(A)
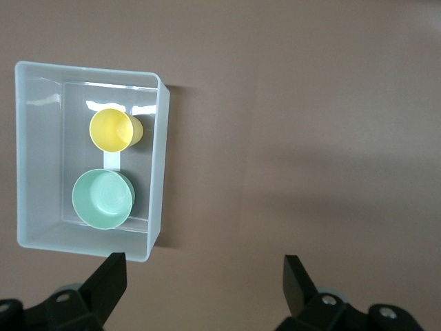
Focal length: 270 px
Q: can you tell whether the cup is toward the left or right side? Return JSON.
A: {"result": "left"}
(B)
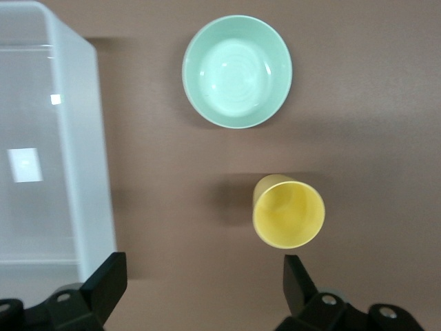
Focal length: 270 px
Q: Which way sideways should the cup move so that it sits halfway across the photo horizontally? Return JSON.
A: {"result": "left"}
